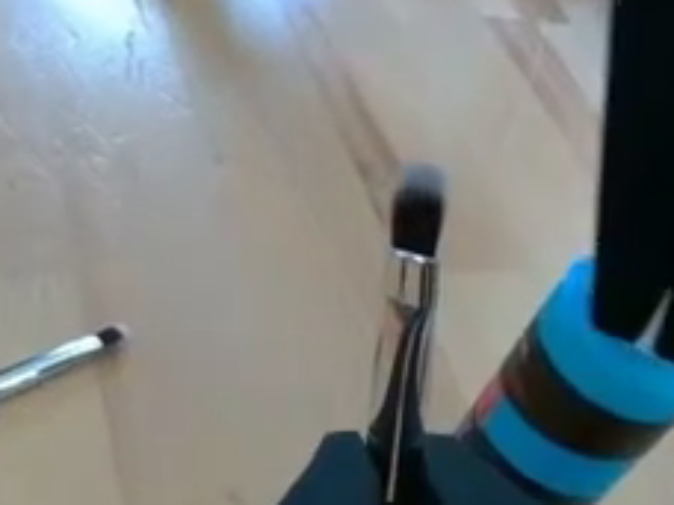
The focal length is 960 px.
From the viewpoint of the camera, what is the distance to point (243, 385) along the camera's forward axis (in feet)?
0.773

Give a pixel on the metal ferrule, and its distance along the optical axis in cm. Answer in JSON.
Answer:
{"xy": [397, 385], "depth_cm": 10.1}

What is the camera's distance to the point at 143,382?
8.94 inches

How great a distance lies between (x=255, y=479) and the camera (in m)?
0.217

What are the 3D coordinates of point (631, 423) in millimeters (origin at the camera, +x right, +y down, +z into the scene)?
(54, 32, 178)

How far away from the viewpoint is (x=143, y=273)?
252 millimetres

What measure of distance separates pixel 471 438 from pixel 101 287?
0.102m

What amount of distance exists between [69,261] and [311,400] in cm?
7.3

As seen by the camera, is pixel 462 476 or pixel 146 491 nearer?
pixel 462 476

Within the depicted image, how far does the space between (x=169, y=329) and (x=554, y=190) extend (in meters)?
0.159

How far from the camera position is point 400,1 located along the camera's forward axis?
0.401m

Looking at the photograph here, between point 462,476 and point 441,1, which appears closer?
point 462,476

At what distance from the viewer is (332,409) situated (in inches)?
9.42

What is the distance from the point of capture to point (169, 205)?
0.895 ft

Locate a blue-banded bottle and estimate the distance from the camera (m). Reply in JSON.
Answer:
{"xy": [589, 385], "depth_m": 0.176}

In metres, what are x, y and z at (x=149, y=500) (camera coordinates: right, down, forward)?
(-0.041, 0.054, 0.205)

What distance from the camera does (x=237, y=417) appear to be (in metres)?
0.229

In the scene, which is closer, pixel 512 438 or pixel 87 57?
pixel 512 438

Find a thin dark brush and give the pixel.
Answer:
[412, 282]

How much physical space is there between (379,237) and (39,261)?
0.102 meters
